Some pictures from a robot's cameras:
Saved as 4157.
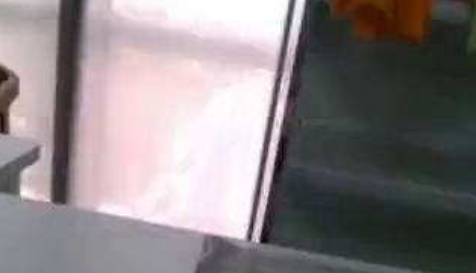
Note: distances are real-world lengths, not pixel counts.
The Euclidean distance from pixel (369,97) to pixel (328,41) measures 0.6 ft.
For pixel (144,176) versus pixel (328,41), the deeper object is pixel (144,176).
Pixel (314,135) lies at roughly 4.2 ft from the camera.
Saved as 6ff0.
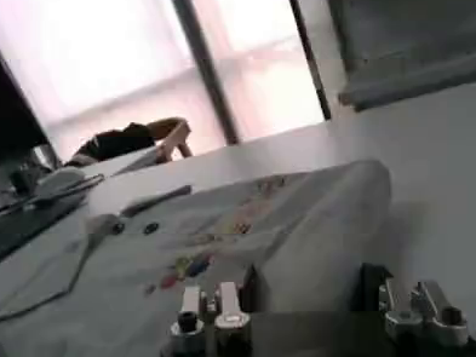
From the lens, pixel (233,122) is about 6.4 ft away.
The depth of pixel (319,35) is 5.2 ft.
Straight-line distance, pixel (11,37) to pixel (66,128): 1.7 ft.
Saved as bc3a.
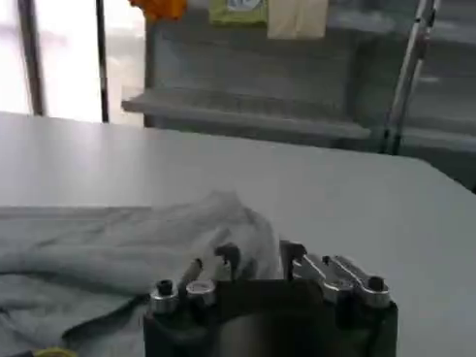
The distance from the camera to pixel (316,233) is 1.1 ft.
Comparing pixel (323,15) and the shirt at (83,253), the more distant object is pixel (323,15).
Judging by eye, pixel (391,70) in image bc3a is 4.3 ft from the camera.
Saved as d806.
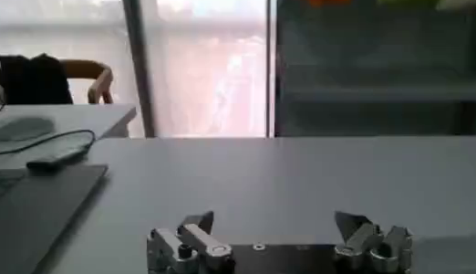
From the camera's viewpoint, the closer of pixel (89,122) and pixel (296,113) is pixel (89,122).
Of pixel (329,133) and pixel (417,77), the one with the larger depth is pixel (329,133).
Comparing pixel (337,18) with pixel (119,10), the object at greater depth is pixel (119,10).
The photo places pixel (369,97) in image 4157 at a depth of 4.5 ft.
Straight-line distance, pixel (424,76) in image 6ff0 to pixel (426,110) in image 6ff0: 2.0 ft.
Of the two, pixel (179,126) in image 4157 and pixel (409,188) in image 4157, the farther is pixel (179,126) in image 4157.
